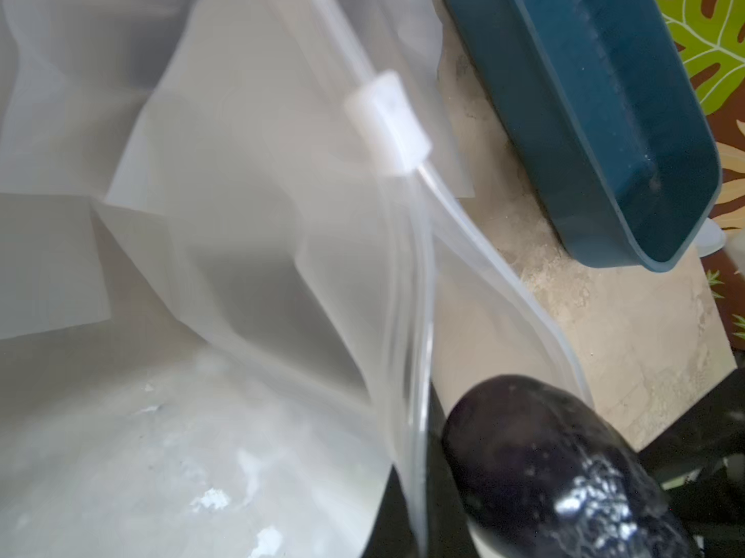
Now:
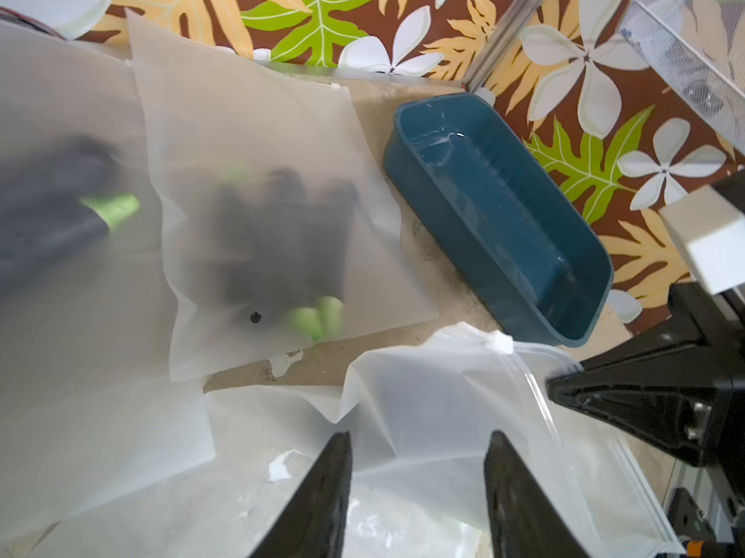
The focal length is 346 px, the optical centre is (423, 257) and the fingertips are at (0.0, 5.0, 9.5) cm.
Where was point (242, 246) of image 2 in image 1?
out of view
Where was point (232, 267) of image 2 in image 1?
[142, 26]
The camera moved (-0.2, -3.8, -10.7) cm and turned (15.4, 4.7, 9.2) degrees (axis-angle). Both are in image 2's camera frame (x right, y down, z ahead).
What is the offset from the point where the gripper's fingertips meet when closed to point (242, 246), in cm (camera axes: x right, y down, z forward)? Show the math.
In image 1: out of view, so can't triangulate
Estimated depth ≈ 27.8 cm
Right of the camera = (x - centre x) * depth / focal length = (242 - 423) * 27.8 / 346 = -14.5 cm
Down from the camera = (y - centre y) * depth / focal length = (246 - 257) * 27.8 / 346 = -0.9 cm
Offset = (right, down, depth) - fingertips = (-14.5, -0.9, 27.8) - (0.0, 5.0, 9.5) = (-14.5, -5.9, 18.3) cm
Between the fingers? no
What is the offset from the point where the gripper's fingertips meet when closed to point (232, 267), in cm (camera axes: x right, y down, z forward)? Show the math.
In image 1: (142, 26)
Lens distortion: small
Corrected for the turn = (142, 26) rotated by (-15.4, -4.7, -9.2) degrees = (103, 176)
Disparity in x = 103 - 232 = -129 px
Pixels from centre = 103 - 423 = -320 px
Depth = (focal length * move right - pixels from centre * move ahead) / disparity = (346 * (-0.2) - (-320) * (-10.7)) / (-129) = (-69.2 - 3424) / (-129) = -3493.2 / (-129) = 27.1 cm
Right of the camera = (x - centre x) * depth / focal length = (232 - 423) * 27.1 / 346 = -15.0 cm
Down from the camera = (y - centre y) * depth / focal length = (267 - 257) * 27.1 / 346 = 0.8 cm
Offset = (right, down, depth) - fingertips = (-15.0, 0.8, 27.1) - (0.0, 5.0, 9.5) = (-15.0, -4.2, 17.6) cm
Between the fingers? no
